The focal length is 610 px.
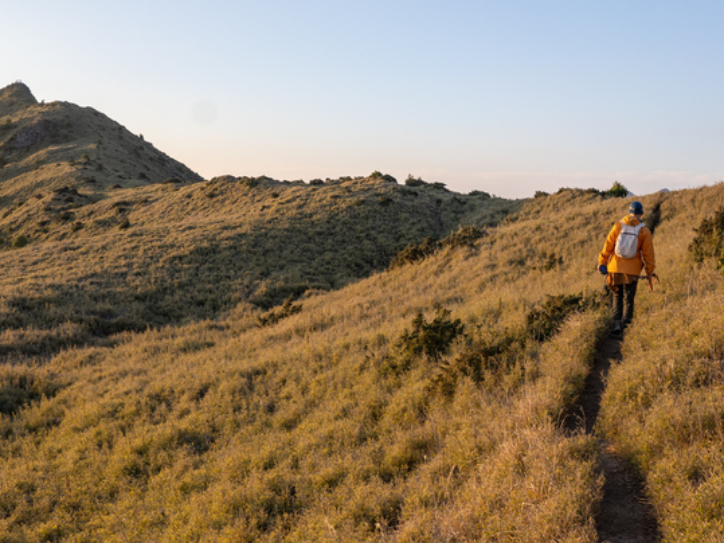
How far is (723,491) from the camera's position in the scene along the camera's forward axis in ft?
18.9

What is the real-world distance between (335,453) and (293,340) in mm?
8733

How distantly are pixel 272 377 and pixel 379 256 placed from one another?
2262cm

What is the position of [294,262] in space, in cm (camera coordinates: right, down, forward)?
(-391, -57, 3452)

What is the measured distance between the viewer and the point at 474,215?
136 feet

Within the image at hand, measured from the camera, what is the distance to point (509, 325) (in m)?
12.6

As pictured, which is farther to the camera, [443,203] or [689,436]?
[443,203]

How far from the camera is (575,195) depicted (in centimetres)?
3859

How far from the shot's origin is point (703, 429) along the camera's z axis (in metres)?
7.08

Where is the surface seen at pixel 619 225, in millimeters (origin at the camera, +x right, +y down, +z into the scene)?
(5048, -958, 12328)

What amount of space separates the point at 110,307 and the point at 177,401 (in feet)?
51.5

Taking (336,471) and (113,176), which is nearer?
(336,471)

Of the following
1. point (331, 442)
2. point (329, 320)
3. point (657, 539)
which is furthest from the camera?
point (329, 320)

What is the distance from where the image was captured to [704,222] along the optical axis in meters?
15.8

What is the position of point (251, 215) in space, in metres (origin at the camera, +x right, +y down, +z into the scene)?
(-7.77, -3.95, 41.79)

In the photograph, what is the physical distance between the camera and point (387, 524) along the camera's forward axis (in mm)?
7151

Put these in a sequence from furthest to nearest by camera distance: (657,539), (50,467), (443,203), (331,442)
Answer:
(443,203) → (50,467) → (331,442) → (657,539)

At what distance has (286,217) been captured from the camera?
133 feet

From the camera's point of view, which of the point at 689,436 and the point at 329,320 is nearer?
the point at 689,436

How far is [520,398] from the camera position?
9.34 m

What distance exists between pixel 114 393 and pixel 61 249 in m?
27.4

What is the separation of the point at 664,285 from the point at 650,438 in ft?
22.5

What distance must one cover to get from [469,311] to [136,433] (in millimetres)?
7960
